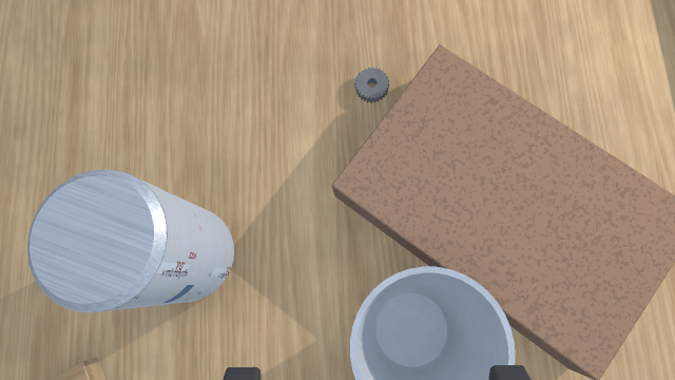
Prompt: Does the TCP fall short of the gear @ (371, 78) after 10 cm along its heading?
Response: Yes

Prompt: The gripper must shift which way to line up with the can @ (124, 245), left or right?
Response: Left

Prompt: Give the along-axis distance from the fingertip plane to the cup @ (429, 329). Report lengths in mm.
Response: Approximately 152 mm

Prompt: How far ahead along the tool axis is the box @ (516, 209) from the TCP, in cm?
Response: Approximately 15.8 cm

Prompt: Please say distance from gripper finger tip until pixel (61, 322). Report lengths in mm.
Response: Approximately 286 mm

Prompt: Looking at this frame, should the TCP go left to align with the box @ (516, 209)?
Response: No

